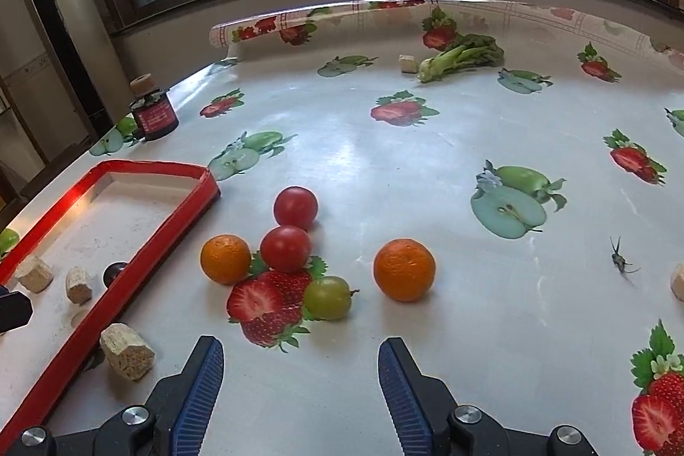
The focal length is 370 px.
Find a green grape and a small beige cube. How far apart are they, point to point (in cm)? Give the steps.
Green grape: at (326, 298), depth ≈ 20.3 cm
Small beige cube: at (126, 349), depth ≈ 20.2 cm
Difference across the image ≈ 12.7 cm
Depth difference = 20.3 - 20.2 = 0.1 cm
Straight-line distance = √(difference across the image² + depth difference²) = √(12.7² + 0.1²) = 12.7 cm
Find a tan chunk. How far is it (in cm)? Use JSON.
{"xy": [76, 280], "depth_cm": 26.2}
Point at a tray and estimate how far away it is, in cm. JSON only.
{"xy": [132, 210], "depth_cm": 35.2}
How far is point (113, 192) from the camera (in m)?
0.39
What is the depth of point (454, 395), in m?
0.16
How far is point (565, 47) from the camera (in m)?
0.39
